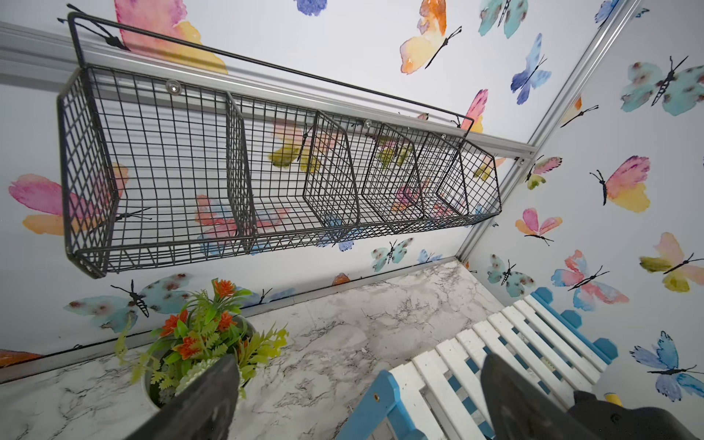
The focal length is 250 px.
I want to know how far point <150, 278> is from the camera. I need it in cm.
Point <150, 278> is at a depth of 39.0 cm.
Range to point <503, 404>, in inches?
The estimated depth of point <503, 404> from the camera is 3.1 in.
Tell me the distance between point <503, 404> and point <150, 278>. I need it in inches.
The estimated distance from point <150, 278> to point <503, 404> is 19.1 in.
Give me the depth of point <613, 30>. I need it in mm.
The depth of point <613, 30> is 574 mm.
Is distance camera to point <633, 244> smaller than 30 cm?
no
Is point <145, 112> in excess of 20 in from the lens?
no
